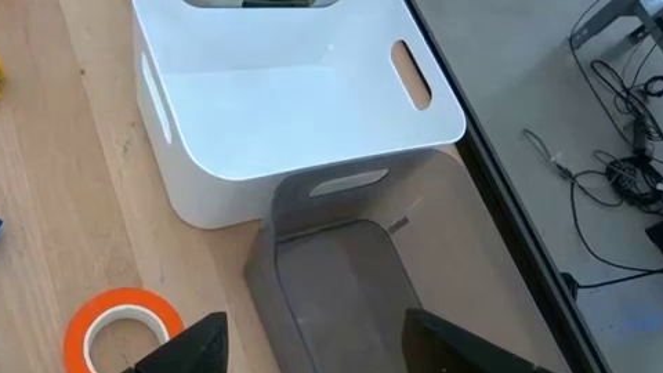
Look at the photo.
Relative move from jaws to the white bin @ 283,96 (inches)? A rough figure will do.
0 inches left, 2 inches up, 11 inches forward
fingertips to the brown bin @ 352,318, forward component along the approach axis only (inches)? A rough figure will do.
7 inches
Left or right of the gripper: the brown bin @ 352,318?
right
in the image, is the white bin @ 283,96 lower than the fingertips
no
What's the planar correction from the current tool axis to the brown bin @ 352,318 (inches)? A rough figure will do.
2 inches right, 4 inches down
